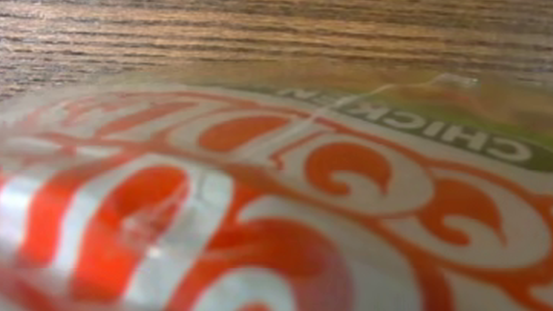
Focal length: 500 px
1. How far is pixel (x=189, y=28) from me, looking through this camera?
0.105 metres.
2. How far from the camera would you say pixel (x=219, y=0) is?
0.103 metres.
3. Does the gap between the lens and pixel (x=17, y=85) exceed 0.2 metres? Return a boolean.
False
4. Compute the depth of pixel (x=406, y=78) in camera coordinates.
0.104 metres.
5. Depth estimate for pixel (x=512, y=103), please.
0.101 metres.
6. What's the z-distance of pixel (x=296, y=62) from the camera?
0.105 metres.
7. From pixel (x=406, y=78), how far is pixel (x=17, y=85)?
0.081 metres.
